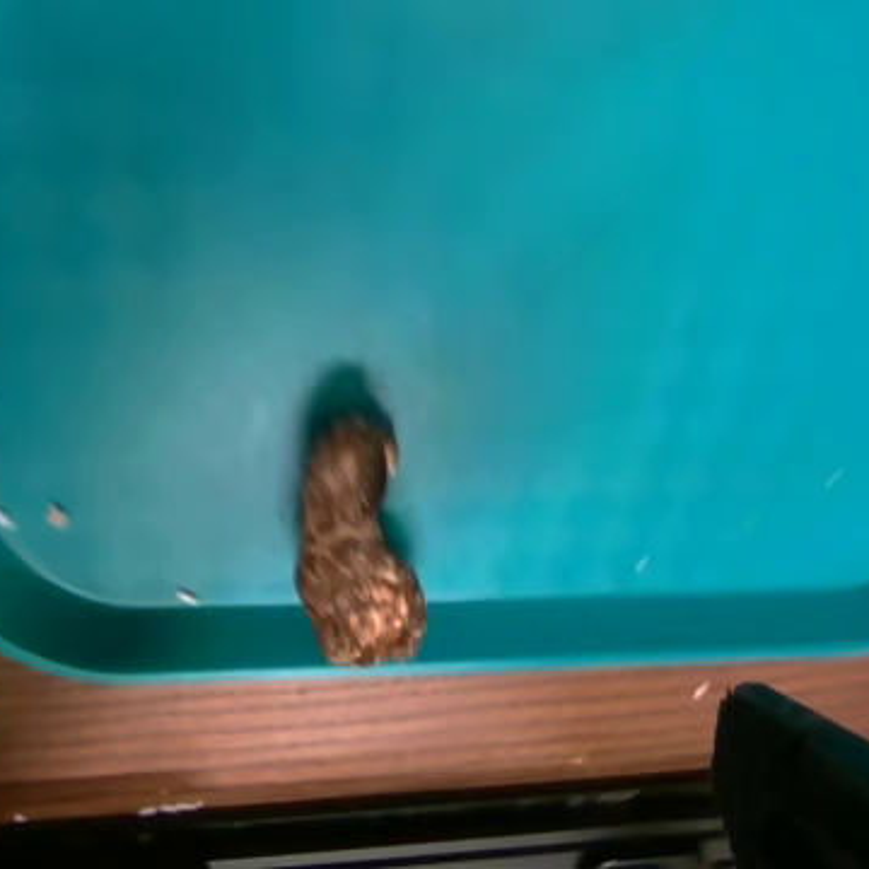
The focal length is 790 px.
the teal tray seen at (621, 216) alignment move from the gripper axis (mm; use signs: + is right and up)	[59, 41]
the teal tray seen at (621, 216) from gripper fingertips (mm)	125
